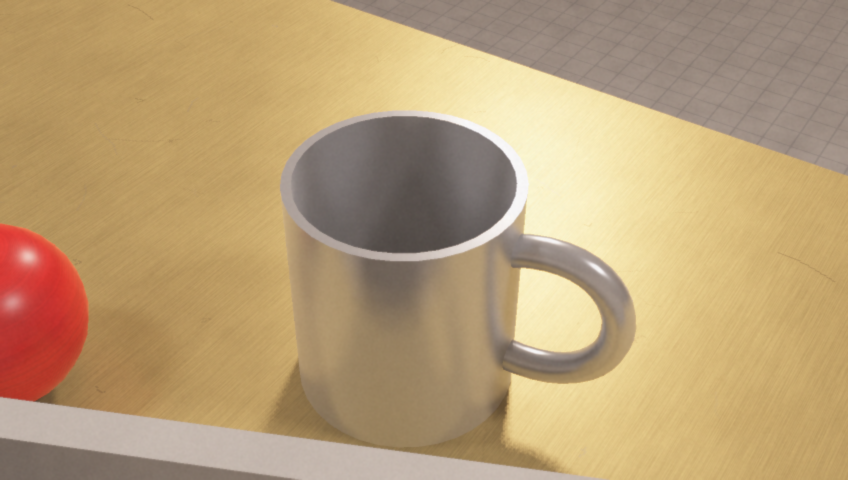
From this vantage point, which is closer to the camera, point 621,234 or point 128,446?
point 128,446

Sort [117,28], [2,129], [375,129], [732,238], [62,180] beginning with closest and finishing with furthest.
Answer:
[375,129]
[732,238]
[62,180]
[2,129]
[117,28]

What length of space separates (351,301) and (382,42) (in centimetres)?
25.1

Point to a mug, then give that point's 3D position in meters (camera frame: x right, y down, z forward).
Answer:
(431, 310), at (0.002, 0.019, 0.281)

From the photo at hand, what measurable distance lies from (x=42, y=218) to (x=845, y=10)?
2040mm

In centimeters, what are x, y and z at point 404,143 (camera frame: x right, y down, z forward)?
(-0.6, -3.0, 32.6)

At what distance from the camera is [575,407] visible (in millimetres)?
330

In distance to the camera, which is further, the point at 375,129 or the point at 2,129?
the point at 2,129

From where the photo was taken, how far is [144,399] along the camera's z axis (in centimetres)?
33.2

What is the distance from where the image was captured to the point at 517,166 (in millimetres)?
299

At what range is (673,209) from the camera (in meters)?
0.407

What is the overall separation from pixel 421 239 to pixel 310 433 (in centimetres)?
7.6

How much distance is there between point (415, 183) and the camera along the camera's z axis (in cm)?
33.6

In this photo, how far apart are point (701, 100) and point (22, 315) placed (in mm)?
1695

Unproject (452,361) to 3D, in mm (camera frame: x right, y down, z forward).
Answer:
(8, 35, 297)

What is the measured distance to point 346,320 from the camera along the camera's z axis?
28.7 centimetres

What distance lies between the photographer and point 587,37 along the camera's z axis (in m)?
2.023

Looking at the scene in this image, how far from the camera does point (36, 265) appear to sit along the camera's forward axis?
12.08 inches
